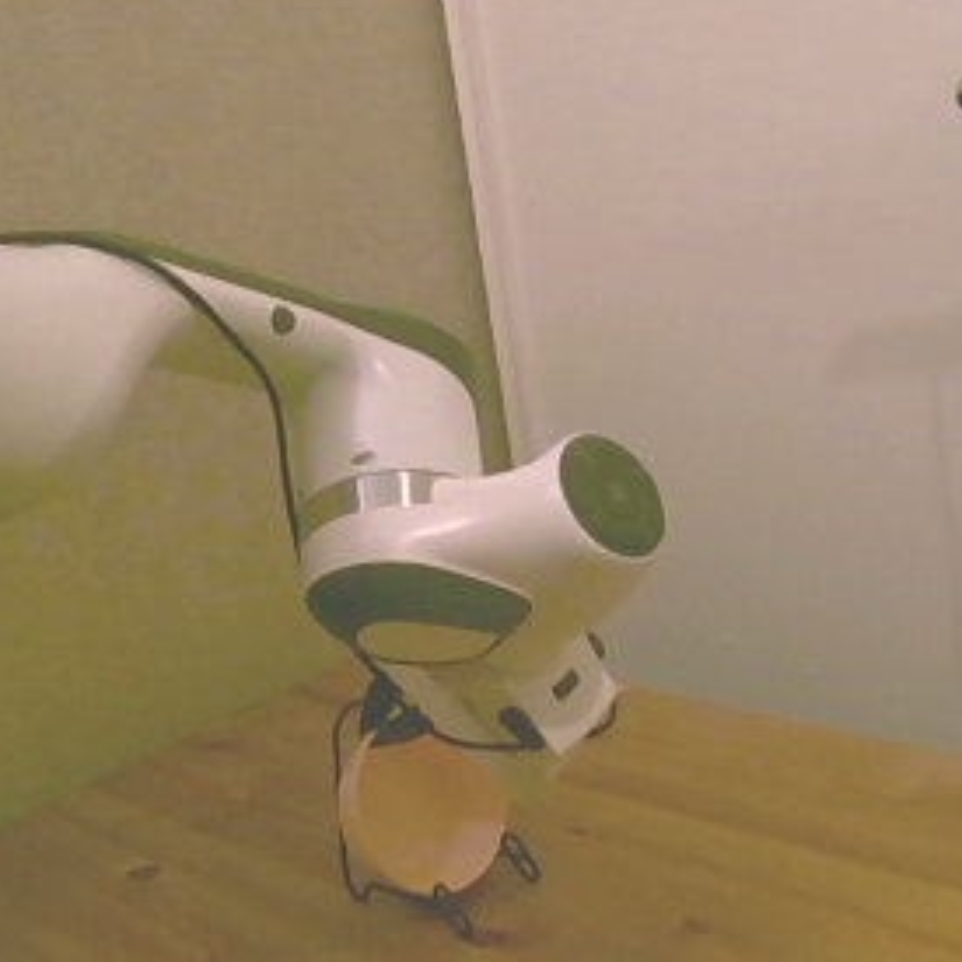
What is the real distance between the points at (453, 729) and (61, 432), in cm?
39.4
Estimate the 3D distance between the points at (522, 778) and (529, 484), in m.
0.24
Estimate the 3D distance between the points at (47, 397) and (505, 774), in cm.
42.2
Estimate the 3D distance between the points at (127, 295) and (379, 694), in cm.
39.6
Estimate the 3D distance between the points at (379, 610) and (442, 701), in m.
0.20
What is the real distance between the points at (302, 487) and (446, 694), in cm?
19.7
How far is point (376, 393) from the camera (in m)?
0.68
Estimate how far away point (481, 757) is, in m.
0.84
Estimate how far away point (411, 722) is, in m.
0.88
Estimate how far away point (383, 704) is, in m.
0.89
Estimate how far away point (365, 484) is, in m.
0.66
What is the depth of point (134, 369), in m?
0.54
